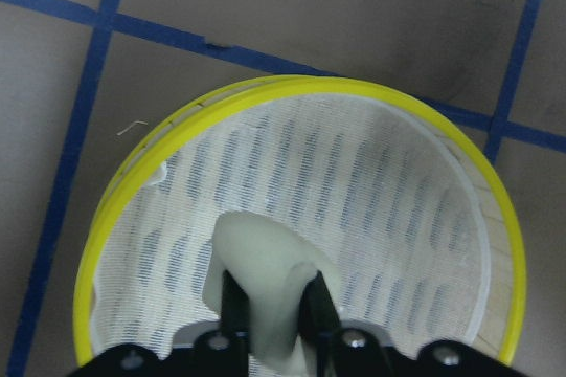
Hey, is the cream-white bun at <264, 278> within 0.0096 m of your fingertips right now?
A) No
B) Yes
A

